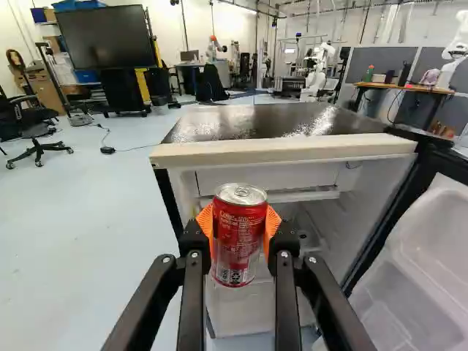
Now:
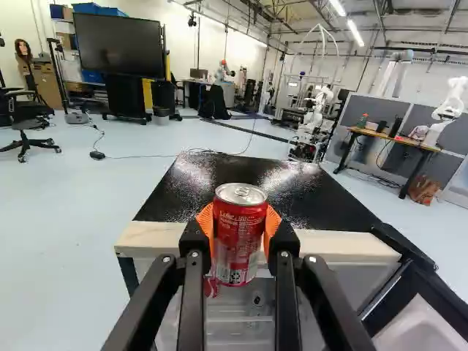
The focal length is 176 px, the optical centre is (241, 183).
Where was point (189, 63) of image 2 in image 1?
[178, 46]
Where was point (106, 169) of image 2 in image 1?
[118, 161]
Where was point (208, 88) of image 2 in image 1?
[201, 70]
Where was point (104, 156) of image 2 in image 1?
[114, 150]
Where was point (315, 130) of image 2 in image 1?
[319, 93]
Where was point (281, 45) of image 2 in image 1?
[271, 9]
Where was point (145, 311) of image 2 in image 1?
on the gripper
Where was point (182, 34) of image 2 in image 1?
[166, 15]
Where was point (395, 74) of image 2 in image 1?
[398, 20]
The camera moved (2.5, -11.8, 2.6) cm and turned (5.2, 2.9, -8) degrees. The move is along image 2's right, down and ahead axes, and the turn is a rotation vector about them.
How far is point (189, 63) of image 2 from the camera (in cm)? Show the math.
Match in image 1: (178, 46)
Lens distortion: small
Corrected for the turn = (178, 46) rotated by (-5.2, -2.9, 8) degrees = (190, 61)
Parallax in y = 61 - 63 = -2 px, too small to triangulate
Estimated depth ≈ 616.9 cm
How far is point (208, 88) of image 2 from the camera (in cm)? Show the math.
Match in image 1: (201, 70)
Lens distortion: small
Corrected for the turn = (201, 70) rotated by (-5.2, -2.9, 8) degrees = (208, 86)
Parallax in y = 86 - 88 = -2 px, too small to triangulate
Estimated depth ≈ 605.1 cm
